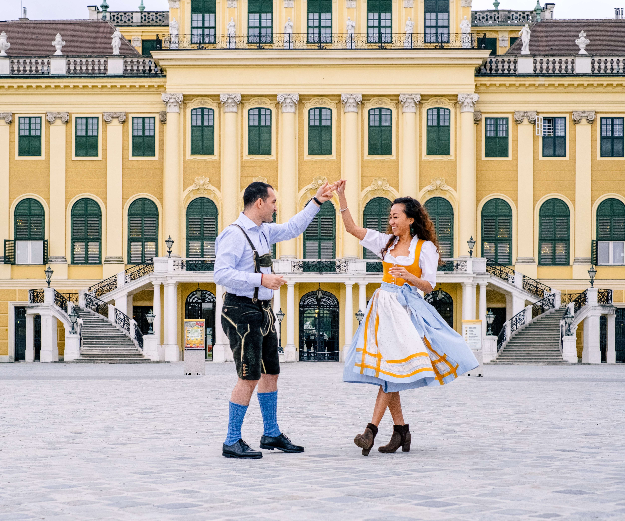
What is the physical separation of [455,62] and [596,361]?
12.4 meters

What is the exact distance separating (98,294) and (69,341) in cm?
358

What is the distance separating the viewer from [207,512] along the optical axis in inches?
197

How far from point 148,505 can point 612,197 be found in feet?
116

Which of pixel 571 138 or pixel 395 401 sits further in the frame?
pixel 571 138

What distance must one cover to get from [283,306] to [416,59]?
10.7m

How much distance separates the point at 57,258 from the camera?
38062 millimetres

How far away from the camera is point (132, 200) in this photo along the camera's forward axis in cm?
3847

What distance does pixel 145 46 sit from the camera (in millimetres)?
44938

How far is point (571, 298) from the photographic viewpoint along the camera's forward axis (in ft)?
122

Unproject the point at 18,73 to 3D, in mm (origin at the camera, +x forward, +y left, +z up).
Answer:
(38812, 11689, 7424)

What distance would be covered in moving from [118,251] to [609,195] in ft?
63.1

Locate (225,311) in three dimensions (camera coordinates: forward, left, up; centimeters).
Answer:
(721, 64, -38)

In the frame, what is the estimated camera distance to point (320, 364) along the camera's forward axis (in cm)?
3306

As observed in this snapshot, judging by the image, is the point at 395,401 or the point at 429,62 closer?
the point at 395,401

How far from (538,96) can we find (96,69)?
17.5m

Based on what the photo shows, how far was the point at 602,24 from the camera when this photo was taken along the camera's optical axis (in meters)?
41.8

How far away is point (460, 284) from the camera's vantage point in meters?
36.8

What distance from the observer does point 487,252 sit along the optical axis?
3800cm

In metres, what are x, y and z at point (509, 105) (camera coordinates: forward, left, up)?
(38.41, -7.75, 6.09)
